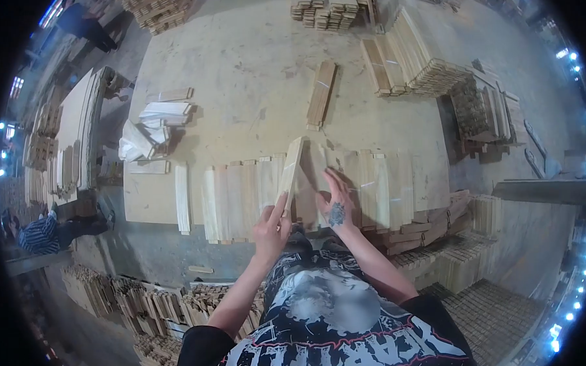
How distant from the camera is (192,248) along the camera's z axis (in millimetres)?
1410

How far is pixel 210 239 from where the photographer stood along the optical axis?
0.570 meters

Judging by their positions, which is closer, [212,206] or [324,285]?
[324,285]

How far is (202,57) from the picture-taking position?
58.7 cm

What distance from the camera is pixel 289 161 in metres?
0.540

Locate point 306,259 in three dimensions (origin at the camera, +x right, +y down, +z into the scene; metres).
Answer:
(0.039, 0.222, 0.546)

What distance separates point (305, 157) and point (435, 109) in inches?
20.67

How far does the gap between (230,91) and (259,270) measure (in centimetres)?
54.1

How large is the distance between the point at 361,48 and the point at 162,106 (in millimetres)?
748

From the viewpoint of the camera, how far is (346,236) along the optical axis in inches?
17.91

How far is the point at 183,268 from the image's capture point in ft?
4.636

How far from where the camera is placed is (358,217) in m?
0.562

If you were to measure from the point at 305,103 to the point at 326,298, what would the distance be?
1.730 feet

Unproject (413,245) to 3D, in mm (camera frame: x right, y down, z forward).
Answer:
(745, 386, 1029)

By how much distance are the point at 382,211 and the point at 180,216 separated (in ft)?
2.103

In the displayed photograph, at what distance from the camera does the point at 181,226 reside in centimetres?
57.5

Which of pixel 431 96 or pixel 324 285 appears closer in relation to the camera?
pixel 324 285

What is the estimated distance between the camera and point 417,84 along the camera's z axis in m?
0.465

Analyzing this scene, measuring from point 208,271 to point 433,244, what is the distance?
178.9cm

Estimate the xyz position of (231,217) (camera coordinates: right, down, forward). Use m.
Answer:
(-0.184, 0.104, 0.573)

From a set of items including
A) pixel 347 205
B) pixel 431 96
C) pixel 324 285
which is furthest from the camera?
pixel 431 96

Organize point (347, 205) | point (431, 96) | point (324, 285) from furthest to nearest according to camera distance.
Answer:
point (431, 96)
point (347, 205)
point (324, 285)
